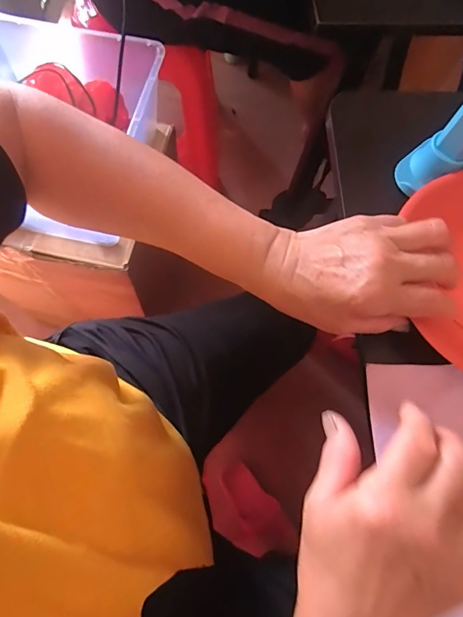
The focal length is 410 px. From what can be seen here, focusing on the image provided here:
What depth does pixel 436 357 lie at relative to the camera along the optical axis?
0.330m

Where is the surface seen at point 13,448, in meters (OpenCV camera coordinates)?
(-0.092, 0.059, 0.172)

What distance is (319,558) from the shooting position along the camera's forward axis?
240 mm

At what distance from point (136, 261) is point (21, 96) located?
666 millimetres

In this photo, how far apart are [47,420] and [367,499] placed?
0.573ft

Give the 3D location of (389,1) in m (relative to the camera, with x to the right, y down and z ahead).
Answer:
(0.219, -0.428, 0.555)

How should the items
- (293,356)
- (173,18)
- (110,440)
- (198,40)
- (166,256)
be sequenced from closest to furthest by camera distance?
1. (110,440)
2. (293,356)
3. (173,18)
4. (198,40)
5. (166,256)

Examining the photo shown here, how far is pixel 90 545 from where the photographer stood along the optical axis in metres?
0.190

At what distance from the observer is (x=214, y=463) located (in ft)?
3.349

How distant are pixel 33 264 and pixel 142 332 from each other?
10.33 inches

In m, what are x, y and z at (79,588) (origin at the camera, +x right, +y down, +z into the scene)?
(-0.067, 0.123, 0.184)

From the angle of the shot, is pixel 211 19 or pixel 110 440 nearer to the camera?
pixel 110 440

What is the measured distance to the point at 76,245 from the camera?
620mm

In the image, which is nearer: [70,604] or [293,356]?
[70,604]

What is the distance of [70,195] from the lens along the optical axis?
30.8cm

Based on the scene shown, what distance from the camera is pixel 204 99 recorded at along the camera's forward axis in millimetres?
933

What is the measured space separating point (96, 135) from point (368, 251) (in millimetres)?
211

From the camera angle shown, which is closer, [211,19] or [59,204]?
[59,204]

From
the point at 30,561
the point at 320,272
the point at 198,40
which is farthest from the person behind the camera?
the point at 198,40

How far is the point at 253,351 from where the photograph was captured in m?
0.576

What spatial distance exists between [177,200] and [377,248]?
14.4cm

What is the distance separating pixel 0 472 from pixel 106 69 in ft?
2.119

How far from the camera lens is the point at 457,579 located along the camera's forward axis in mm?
225
